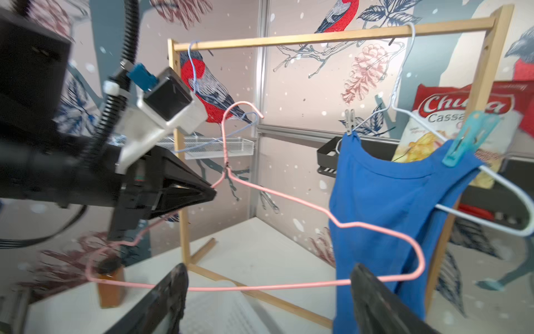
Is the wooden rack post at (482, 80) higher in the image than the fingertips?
Yep.
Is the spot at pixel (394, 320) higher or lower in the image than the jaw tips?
Lower.
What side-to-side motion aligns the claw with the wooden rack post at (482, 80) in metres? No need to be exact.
Right: 0.30 metres.
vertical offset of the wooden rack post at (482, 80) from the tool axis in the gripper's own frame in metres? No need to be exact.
Up: 0.07 metres.
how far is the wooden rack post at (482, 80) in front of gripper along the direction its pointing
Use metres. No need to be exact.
0.23 metres.
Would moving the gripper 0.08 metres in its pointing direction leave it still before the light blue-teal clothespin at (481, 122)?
Yep.
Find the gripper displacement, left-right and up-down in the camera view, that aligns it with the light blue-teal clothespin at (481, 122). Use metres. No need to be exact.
Right: 0.21 metres, up: 0.04 metres.
